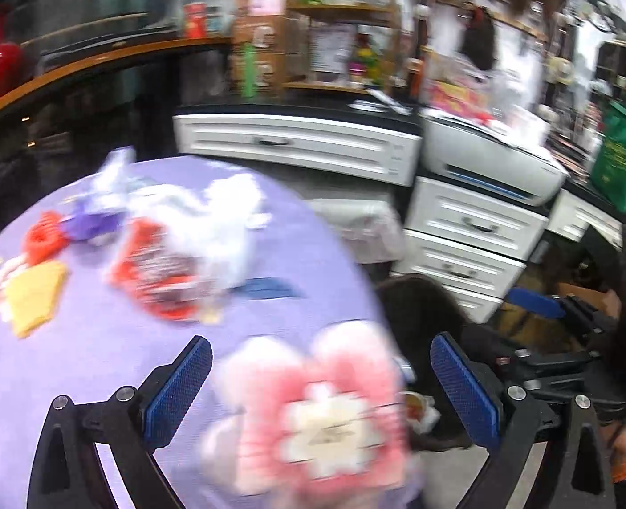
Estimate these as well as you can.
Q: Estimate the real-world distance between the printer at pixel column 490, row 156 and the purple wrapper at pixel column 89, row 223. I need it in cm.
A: 75.5 centimeters.
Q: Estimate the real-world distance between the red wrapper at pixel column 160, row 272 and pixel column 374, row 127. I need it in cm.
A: 62.0 centimeters.
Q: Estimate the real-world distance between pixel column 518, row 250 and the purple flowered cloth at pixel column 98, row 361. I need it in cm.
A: 97.0 centimeters.
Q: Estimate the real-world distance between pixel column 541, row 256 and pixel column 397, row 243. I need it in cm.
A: 76.2 centimeters.
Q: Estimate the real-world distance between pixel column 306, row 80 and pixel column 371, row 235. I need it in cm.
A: 59.1 centimeters.
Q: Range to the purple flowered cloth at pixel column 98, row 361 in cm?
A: 15.7 centimeters.
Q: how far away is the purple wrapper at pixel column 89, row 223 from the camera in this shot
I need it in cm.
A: 21.4 centimeters.
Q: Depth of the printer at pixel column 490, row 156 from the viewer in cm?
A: 52.4 centimeters.
